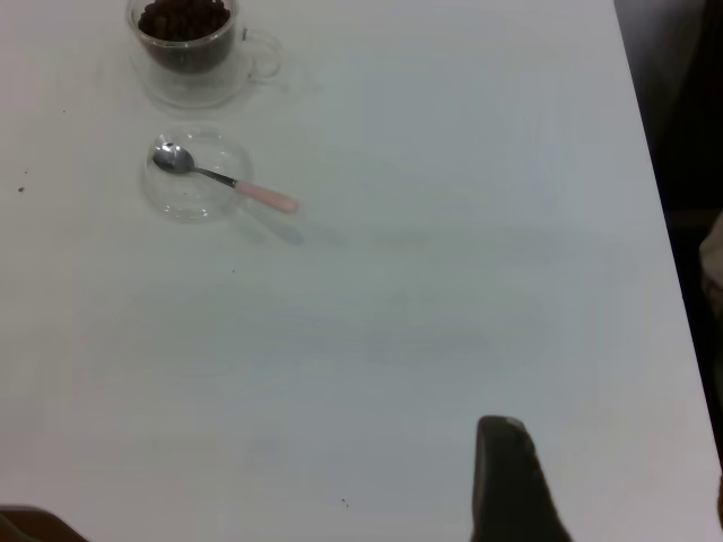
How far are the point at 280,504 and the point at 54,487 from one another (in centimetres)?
14.4

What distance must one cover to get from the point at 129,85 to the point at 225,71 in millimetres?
83

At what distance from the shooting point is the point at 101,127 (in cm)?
57.4

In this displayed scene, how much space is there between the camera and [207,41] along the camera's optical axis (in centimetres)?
53.4

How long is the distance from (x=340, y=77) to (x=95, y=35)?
223 mm

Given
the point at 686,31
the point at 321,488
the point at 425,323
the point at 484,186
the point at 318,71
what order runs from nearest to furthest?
1. the point at 321,488
2. the point at 425,323
3. the point at 484,186
4. the point at 318,71
5. the point at 686,31

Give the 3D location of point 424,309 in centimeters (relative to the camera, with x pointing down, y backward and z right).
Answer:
(2.4, -51.2, 5.1)

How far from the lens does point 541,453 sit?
46.7cm

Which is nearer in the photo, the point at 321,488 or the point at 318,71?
the point at 321,488

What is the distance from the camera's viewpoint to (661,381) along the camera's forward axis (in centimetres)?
49.4

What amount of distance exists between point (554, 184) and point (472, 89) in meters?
0.117

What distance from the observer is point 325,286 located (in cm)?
51.7

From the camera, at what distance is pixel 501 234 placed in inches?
21.46

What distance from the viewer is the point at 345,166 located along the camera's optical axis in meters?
0.568

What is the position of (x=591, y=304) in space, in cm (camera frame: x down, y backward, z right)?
(2.0, -52.0, 17.7)

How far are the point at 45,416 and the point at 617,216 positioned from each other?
451 millimetres

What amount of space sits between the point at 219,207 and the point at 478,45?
0.287 metres

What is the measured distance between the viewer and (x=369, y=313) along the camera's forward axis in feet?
1.668

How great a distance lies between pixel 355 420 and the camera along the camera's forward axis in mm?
471

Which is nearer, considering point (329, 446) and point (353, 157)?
point (329, 446)

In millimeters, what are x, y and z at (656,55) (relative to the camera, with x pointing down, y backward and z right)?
(-277, -865, 375)

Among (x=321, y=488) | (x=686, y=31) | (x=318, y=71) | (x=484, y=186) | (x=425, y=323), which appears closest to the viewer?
(x=321, y=488)

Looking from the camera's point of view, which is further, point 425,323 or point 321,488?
point 425,323
